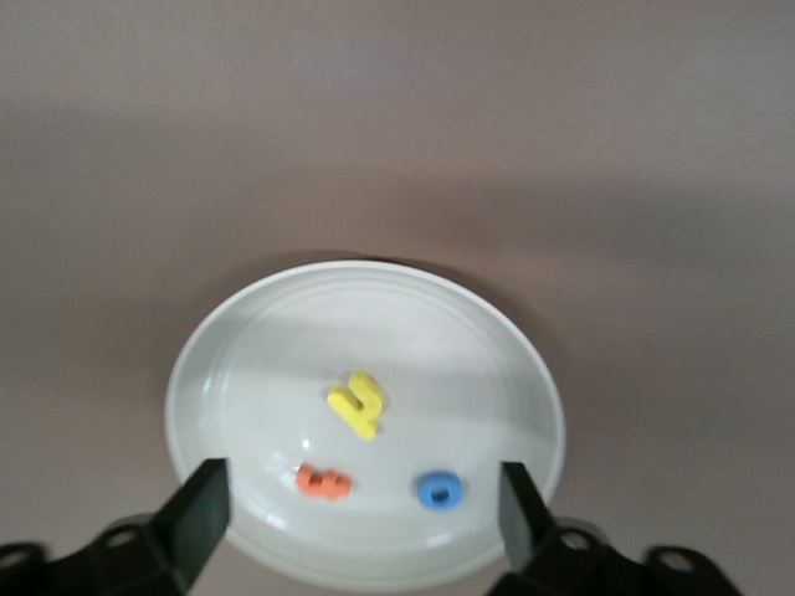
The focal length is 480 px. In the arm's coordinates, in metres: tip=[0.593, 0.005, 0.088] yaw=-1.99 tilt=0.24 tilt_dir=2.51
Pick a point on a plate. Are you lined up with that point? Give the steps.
Plate: at (498, 360)
Spot straight below the gripper: (386, 359)
Gap right in the picture ≈ 0.056 m
Gap up in the picture ≈ 0.002 m
Picture right, in the arm's axes = (cos(yaw), sin(yaw)) = (cos(-1.99), sin(-1.99)) = (-0.407, -0.913)
Picture up, in the arm's axes = (-sin(yaw), cos(yaw)) = (0.913, -0.407)
Move = gap right × picture right + gap up × picture up = 0.056 × (-0.407, -0.913) + 0.002 × (0.913, -0.407) = (-0.021, -0.052) m
New position = tip + move = (0.593, 0.005) + (-0.021, -0.052) = (0.572, -0.047) m
Distance to move = √((-0.021)² + (-0.052)²) = 0.056 m
Lined up (within 0.02 m)? 0.056 ≥ 0.02, so no
